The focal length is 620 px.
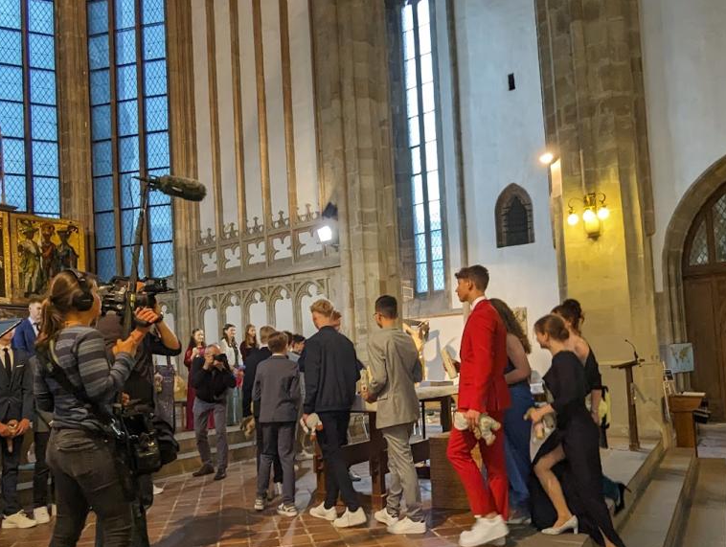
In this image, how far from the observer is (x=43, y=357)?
2641 millimetres

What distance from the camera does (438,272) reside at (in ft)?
51.3

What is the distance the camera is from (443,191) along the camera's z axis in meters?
16.0

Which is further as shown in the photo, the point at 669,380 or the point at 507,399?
the point at 669,380

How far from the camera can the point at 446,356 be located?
12.7 m

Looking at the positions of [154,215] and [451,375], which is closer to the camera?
[451,375]

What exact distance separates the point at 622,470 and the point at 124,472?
4.43 metres

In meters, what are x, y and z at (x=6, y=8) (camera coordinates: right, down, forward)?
(-9.31, -6.80, 17.16)

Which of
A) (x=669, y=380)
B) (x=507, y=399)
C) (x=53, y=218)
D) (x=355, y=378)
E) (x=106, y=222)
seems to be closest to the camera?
(x=507, y=399)

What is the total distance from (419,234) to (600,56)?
7600 millimetres

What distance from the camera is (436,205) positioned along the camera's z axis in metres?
16.1

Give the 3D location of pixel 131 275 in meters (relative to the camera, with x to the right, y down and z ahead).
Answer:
(-1.09, 0.02, 2.96)

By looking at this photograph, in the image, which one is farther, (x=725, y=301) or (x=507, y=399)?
(x=725, y=301)

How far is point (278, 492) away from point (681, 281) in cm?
962

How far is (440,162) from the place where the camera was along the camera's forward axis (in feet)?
53.1

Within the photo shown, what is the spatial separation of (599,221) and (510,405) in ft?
18.3

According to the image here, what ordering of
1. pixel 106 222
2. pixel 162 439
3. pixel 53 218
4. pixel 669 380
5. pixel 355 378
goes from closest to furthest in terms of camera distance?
pixel 162 439
pixel 355 378
pixel 669 380
pixel 53 218
pixel 106 222

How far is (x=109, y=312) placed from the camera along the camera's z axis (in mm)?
3464

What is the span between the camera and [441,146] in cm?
1622

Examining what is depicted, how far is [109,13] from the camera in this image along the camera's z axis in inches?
684

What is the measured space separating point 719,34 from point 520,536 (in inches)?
455

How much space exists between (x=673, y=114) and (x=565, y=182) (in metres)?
4.62

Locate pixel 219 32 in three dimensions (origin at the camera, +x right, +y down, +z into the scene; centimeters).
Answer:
(-336, -555, 1535)
